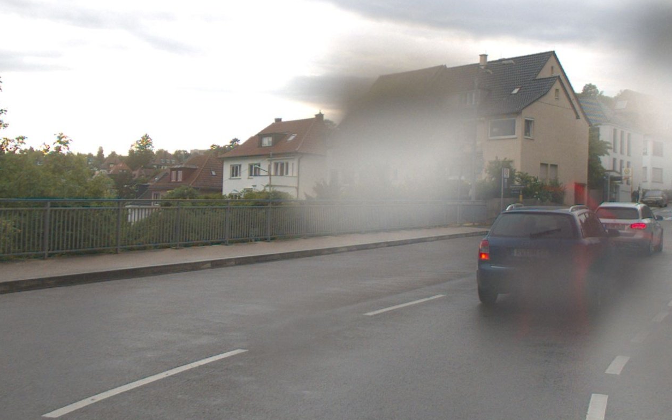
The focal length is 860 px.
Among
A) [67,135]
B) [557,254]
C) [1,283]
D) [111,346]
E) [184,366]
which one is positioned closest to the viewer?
[184,366]

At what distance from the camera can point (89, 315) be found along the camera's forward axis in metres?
10.9

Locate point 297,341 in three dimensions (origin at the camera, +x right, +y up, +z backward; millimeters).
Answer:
(-405, -1306, -9054)

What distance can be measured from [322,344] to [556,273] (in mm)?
4098

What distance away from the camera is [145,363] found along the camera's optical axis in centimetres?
771

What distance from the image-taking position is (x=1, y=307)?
11.6 meters

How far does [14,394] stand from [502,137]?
59.4 meters

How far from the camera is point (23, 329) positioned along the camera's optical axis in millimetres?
9663

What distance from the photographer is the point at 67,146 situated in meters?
20.6

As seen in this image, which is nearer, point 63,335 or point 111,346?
point 111,346

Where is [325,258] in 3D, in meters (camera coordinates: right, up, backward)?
(-0.27, -1.15, -21.54)

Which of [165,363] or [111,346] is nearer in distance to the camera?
[165,363]

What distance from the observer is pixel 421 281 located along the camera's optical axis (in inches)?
618

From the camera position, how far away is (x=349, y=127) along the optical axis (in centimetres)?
7910

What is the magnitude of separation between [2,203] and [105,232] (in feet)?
7.70

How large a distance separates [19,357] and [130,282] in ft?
24.5

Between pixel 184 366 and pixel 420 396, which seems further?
pixel 184 366

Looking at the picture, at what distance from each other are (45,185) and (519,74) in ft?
179

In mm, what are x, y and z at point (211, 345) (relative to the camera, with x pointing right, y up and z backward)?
(-1264, -1309, -8705)

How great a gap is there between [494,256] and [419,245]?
15624 millimetres

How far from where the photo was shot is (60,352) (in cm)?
818

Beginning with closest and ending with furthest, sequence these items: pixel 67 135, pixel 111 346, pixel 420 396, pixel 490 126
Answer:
1. pixel 420 396
2. pixel 111 346
3. pixel 67 135
4. pixel 490 126

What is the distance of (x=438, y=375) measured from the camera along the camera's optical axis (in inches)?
303
